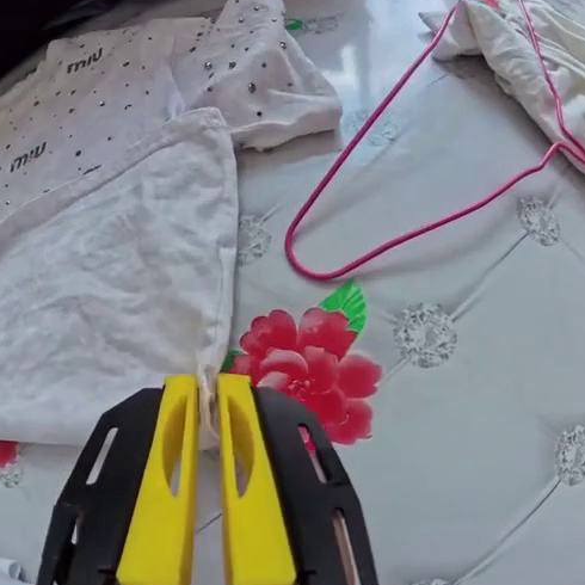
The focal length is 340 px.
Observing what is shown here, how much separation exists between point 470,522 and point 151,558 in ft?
0.687

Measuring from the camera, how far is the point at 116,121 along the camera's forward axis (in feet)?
0.977

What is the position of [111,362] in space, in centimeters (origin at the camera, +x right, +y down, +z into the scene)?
(-12.6, 4.5, 20.9)

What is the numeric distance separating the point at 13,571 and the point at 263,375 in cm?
28.5

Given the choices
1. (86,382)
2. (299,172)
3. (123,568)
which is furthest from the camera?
(299,172)

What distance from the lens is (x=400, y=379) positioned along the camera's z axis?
0.666 ft

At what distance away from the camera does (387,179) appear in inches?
9.82

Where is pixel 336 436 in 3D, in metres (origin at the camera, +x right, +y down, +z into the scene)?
(0.030, 0.084, 0.193)

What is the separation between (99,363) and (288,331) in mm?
136

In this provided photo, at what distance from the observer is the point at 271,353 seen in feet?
0.695

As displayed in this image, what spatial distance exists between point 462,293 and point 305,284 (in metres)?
0.106

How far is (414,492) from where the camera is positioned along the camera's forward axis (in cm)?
17.9

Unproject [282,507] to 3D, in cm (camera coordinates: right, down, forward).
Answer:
(0.0, 4.8, 6.6)

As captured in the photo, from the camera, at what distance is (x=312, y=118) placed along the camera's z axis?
0.259 metres

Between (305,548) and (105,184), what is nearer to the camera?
(305,548)

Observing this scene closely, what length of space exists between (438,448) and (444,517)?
0.145ft

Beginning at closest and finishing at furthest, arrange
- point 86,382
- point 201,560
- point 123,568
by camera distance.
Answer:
1. point 123,568
2. point 201,560
3. point 86,382

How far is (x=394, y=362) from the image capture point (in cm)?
20.6

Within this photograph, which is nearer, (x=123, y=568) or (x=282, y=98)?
(x=123, y=568)

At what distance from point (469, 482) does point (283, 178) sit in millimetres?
240

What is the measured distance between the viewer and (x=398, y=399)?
0.653 feet

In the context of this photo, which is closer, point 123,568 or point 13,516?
point 123,568

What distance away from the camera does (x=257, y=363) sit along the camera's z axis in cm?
21.0
